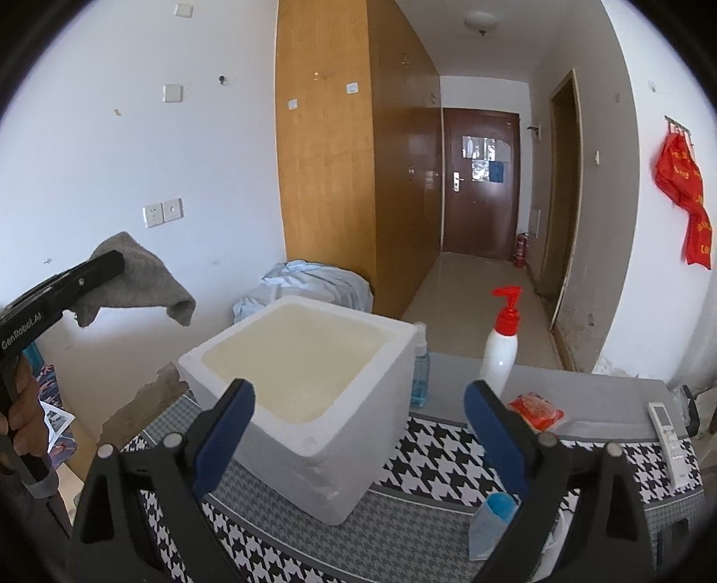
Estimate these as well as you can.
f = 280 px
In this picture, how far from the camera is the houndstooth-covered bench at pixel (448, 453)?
29.6 cm or so.
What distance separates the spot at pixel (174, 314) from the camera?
Roughly 18.7 cm.
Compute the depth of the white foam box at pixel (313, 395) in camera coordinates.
Roughly 37.1 cm from the viewpoint.
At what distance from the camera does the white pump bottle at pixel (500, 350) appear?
The white pump bottle at pixel (500, 350) sits about 26.8 cm away.
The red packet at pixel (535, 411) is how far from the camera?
Depth: 30.8 cm.
